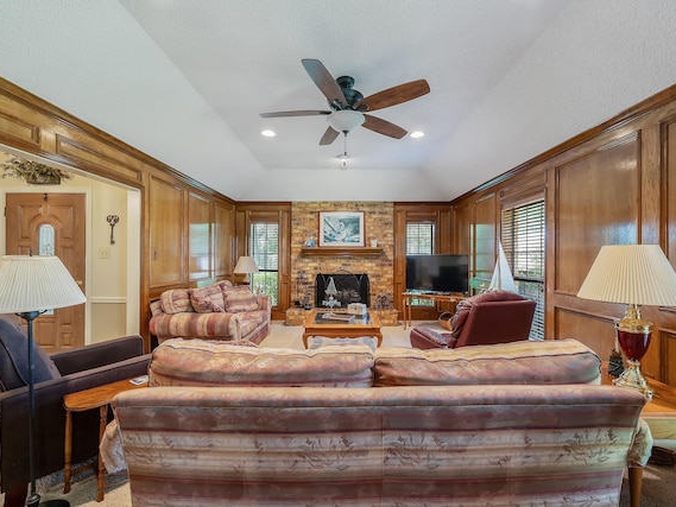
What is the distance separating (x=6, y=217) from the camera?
3.67 meters

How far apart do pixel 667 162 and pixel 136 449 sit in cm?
338

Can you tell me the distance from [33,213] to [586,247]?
6027 mm

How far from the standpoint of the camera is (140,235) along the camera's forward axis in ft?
11.3

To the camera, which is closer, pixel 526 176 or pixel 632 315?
pixel 632 315

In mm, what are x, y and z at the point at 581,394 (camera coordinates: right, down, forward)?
(857, 497, 1046)

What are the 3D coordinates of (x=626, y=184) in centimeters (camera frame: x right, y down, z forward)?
(230, -55, 236)

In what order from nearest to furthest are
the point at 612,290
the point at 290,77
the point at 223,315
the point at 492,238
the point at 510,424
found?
the point at 510,424
the point at 612,290
the point at 290,77
the point at 223,315
the point at 492,238

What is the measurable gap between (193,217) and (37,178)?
1727mm

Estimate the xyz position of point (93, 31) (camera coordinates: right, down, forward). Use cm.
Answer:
(-158, -144, 200)

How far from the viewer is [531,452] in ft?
3.46

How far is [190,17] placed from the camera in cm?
202

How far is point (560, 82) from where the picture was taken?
2411mm

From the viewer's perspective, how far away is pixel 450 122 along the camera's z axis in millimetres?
3605

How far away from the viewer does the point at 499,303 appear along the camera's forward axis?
2.57 m

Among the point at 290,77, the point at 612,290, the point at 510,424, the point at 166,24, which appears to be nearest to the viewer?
the point at 510,424

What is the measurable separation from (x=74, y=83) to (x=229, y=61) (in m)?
1.12

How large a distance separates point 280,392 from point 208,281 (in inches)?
185

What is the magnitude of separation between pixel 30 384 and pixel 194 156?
3211mm

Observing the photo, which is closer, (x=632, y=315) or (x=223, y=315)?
(x=632, y=315)

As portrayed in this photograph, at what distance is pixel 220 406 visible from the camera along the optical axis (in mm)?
1042

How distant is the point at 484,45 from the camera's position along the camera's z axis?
7.37 ft

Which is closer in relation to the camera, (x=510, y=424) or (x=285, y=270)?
(x=510, y=424)
